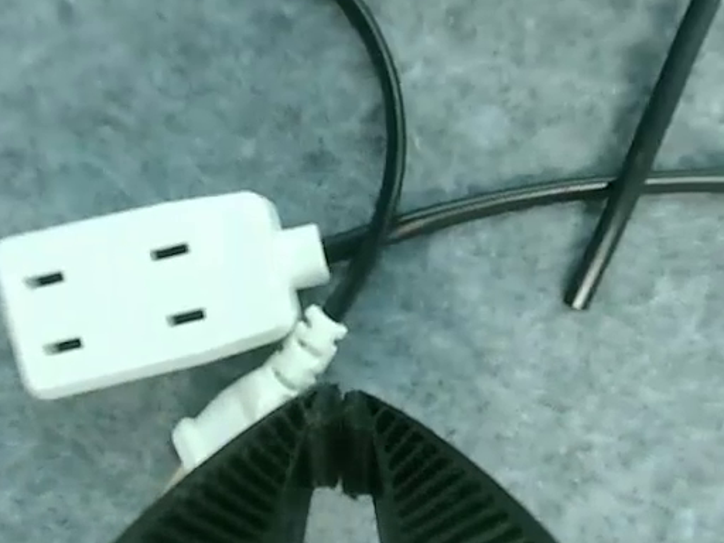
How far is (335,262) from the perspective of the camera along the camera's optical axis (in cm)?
12.8

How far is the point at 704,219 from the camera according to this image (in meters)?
0.124

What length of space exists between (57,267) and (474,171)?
0.078m

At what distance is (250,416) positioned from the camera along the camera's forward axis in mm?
123

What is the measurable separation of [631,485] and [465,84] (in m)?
0.087

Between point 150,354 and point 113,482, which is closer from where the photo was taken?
point 150,354

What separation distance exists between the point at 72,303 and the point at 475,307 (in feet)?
0.243

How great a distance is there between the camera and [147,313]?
112 millimetres

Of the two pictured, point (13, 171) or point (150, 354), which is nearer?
point (150, 354)

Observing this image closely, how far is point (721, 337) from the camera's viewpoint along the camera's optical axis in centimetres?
12.4

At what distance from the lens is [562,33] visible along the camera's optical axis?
4.92 inches

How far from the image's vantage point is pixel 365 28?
12.6 centimetres

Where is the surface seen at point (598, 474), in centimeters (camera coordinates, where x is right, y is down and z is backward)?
(4.8, 4.1, -12.7)

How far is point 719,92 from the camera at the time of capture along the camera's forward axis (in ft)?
0.405

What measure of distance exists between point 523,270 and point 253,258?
0.053 m

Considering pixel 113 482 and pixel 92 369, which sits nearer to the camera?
pixel 92 369

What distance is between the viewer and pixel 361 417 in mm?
116

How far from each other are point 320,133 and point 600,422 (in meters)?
0.081

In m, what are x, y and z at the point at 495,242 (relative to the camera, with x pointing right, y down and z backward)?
(0.027, -0.006, -0.127)

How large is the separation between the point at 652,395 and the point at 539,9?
0.080 meters

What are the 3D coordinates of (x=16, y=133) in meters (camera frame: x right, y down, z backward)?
(-0.069, -0.028, -0.133)
